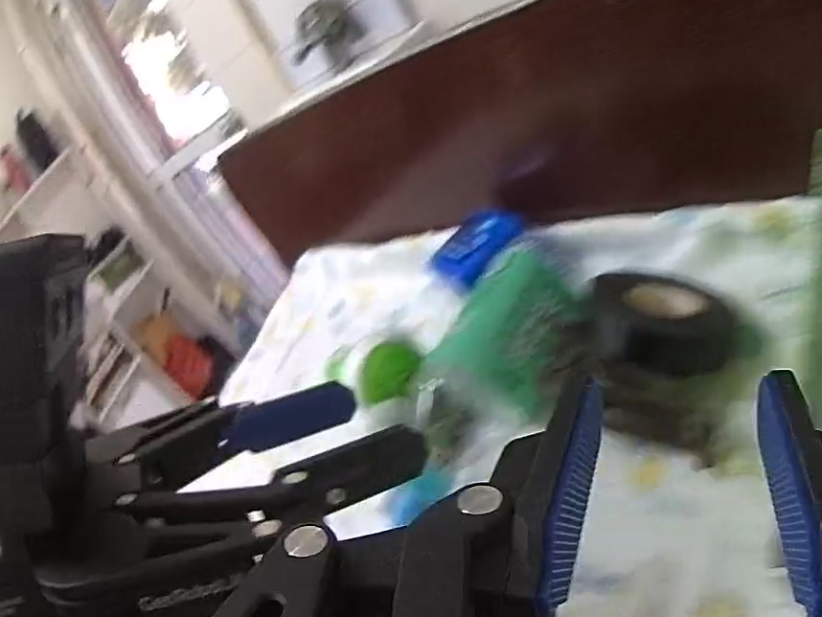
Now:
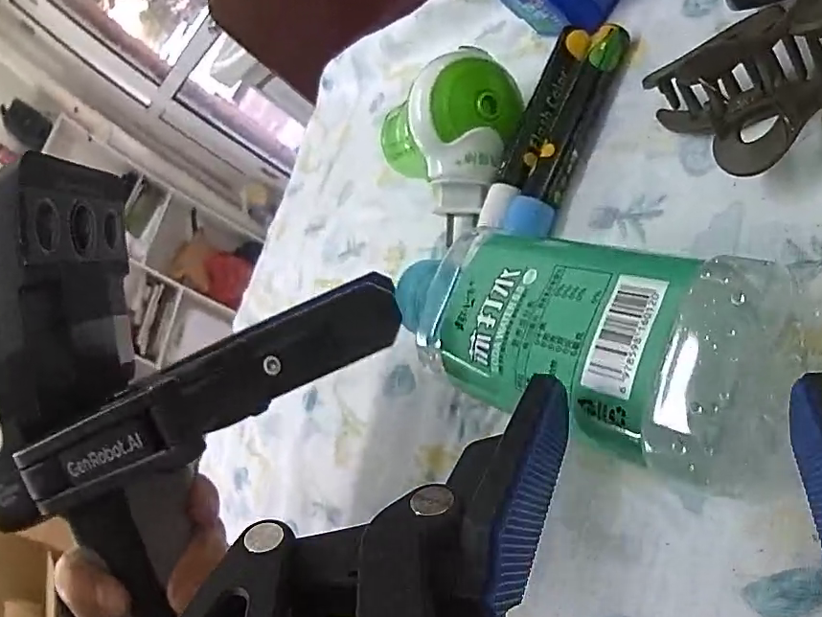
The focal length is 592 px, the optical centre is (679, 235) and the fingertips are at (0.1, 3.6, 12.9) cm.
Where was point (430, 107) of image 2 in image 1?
[363, 371]
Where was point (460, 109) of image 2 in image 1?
[384, 381]
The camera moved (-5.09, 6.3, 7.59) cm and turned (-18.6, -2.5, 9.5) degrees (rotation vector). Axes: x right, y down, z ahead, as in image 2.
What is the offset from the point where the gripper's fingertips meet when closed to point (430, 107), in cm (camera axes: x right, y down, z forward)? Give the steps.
Match in image 1: (363, 371)
Lens distortion: too large to triangulate
Depth: about 23.5 cm
Right of the camera: about -10.7 cm
Down from the camera: about -5.5 cm
Offset = (right, down, depth) - fingertips = (-10.7, -5.5, 23.5) - (0.1, 3.6, 12.9) = (-10.8, -9.1, 10.6) cm
Between the fingers? no
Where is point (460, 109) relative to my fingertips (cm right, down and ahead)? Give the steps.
Match in image 1: (384, 381)
Lens distortion: too large to triangulate
Depth: about 24.0 cm
Right of the camera: about -9.5 cm
Down from the camera: about -5.4 cm
Offset = (right, down, depth) - fingertips = (-9.5, -5.4, 24.0) - (0.1, 3.6, 12.9) = (-9.6, -9.0, 11.1) cm
Between the fingers? no
